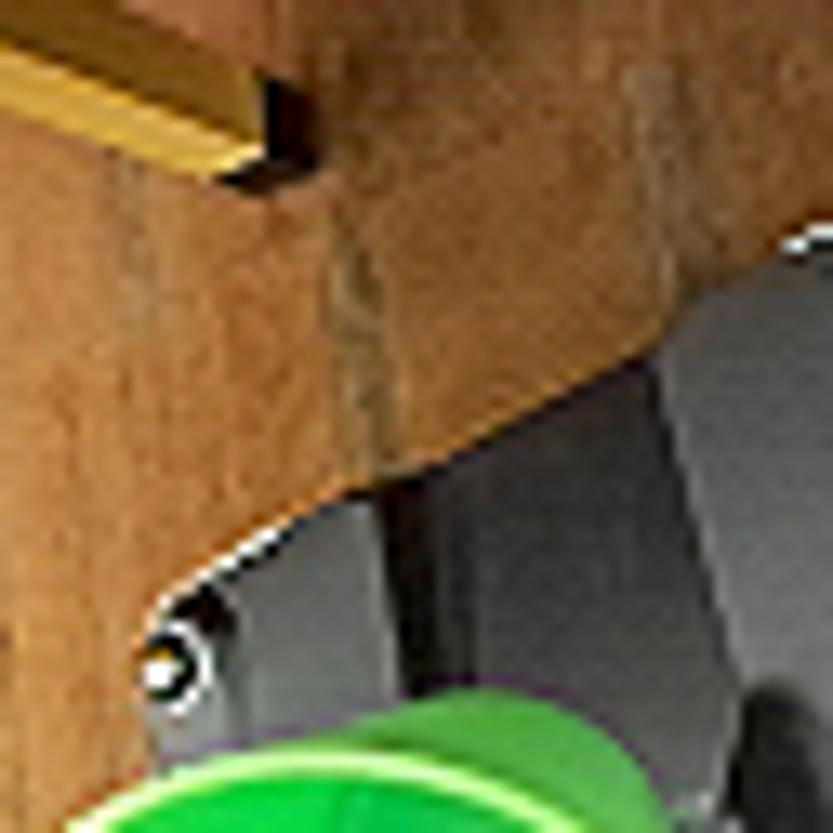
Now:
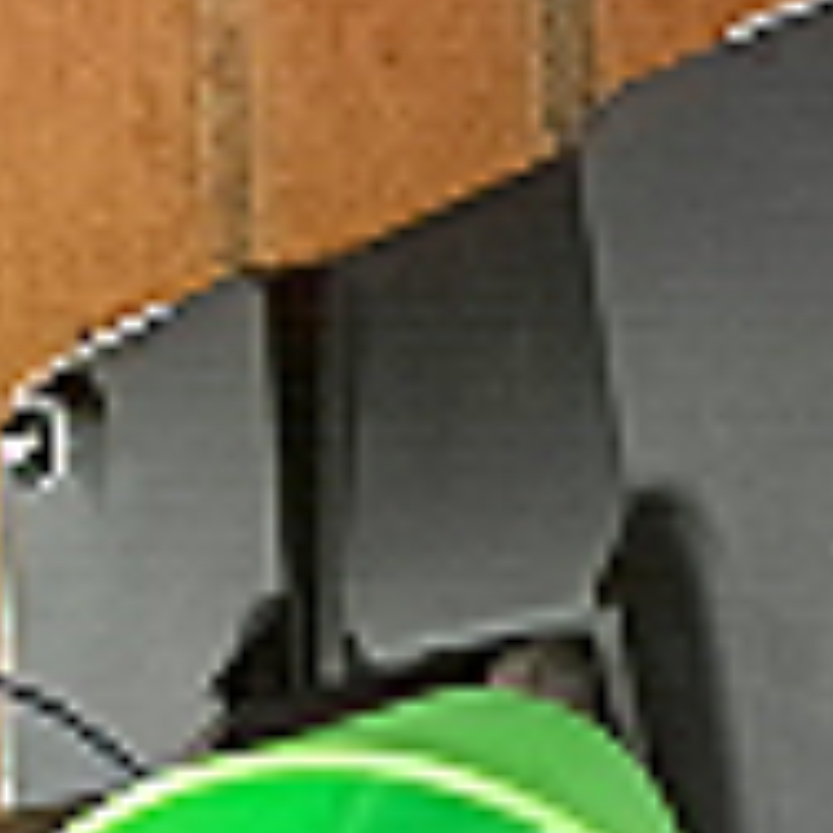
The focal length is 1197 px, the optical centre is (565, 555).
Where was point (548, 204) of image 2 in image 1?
[632, 402]
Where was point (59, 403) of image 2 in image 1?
[192, 626]
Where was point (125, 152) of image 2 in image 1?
[228, 350]
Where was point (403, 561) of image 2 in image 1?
hidden
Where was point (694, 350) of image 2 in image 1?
[789, 553]
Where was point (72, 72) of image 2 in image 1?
[174, 281]
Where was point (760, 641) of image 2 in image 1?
out of view
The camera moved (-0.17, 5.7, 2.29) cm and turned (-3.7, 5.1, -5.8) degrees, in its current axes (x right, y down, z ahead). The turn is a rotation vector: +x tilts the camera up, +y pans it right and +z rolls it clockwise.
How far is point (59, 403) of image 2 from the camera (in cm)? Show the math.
In image 1: (192, 626)
Lens distortion: small
With the camera's turn undone = (192, 626) rotated by (3.7, -5.1, 5.8) degrees = (70, 505)
Shift in y = 505 − 403 = 102 px
Pixels from centre = 505 − 555 = -50 px
Depth = (focal length × move down − pixels from centre × move ahead) ÷ shift = (1197 × 5.7 − (-50) × 2.29) ÷ 102 = (6822.9 − (-114.5)) ÷ 102 = 6937.4 ÷ 102 = 68.0 cm
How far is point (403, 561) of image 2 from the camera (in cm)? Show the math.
In image 1: hidden, so can't triangulate
Estimated depth ≈ 58.5 cm
